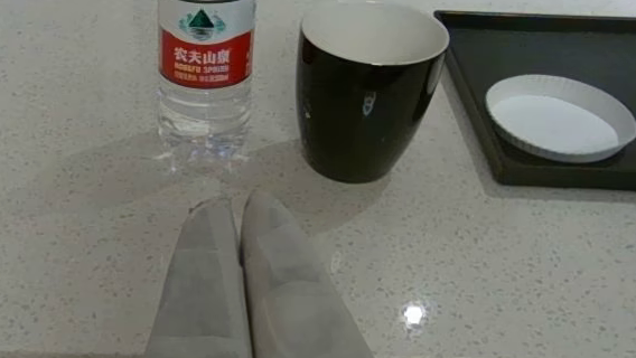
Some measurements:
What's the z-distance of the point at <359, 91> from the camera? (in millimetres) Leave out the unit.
453
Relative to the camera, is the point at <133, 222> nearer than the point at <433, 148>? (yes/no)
Yes.
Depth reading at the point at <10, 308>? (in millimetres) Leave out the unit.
366
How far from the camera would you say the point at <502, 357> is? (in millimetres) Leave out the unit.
401
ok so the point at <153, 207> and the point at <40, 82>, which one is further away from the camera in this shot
point at <40, 82>
